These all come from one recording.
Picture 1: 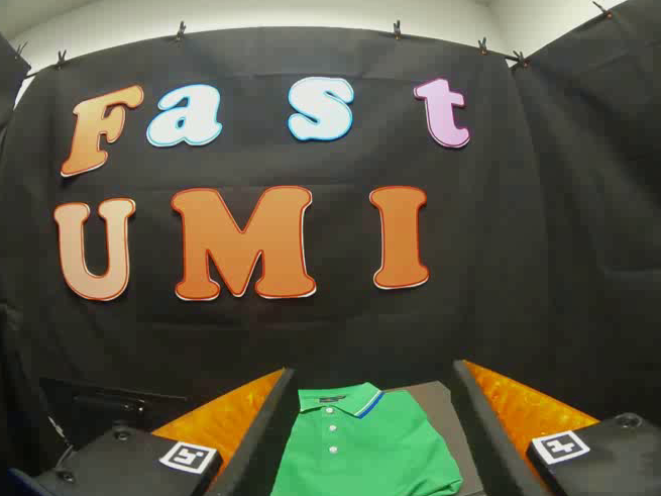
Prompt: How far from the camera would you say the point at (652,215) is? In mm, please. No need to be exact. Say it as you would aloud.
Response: five hundred thirty-two millimetres

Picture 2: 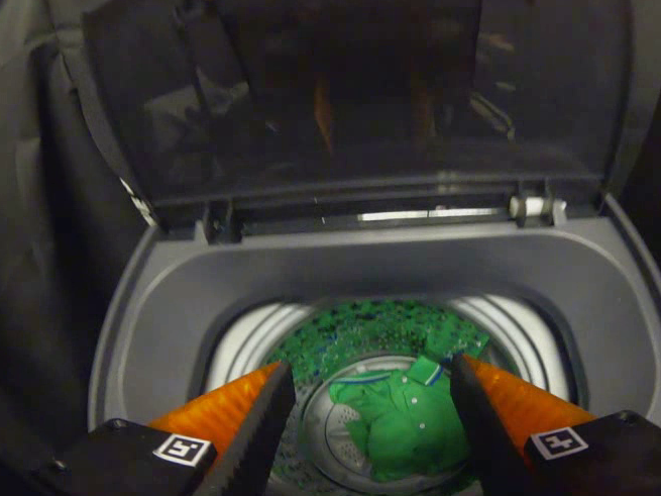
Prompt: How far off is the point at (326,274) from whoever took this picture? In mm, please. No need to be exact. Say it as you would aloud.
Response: two hundred thirty-six millimetres

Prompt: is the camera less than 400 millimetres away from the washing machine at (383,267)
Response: yes

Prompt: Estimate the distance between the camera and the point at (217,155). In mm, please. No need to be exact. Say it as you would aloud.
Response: two hundred nine millimetres

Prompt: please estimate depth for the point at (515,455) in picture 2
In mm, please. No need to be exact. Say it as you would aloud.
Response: sixty-five millimetres

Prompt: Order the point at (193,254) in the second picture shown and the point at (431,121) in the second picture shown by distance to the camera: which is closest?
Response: the point at (431,121) in the second picture shown

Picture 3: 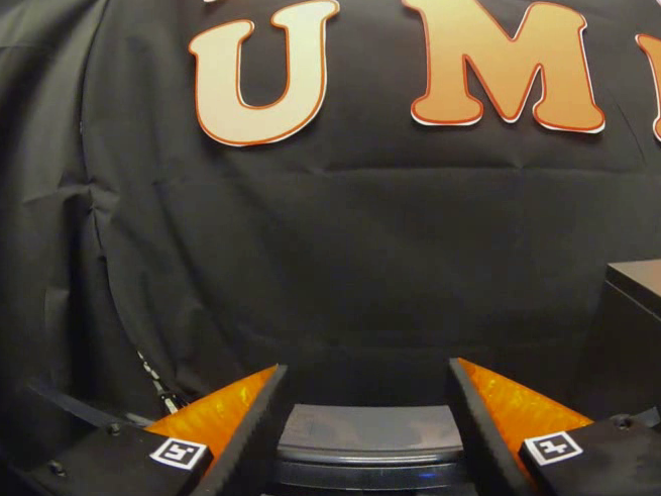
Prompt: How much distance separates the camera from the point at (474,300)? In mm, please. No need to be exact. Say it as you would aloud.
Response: five hundred eighty-seven millimetres

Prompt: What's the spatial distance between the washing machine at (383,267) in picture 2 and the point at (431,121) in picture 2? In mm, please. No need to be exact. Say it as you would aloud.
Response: one hundred fourteen millimetres

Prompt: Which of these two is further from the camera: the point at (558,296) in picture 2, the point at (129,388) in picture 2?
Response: the point at (558,296) in picture 2

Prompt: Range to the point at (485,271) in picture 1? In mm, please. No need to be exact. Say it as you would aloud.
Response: nine hundred seven millimetres

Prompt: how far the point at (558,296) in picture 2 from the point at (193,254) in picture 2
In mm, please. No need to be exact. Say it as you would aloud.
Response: two hundred sixty-two millimetres

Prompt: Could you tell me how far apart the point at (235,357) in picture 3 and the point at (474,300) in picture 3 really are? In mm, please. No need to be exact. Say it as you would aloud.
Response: five hundred ninety-five millimetres

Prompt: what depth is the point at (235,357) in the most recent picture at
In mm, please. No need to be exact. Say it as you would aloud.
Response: seven hundred eighty-five millimetres

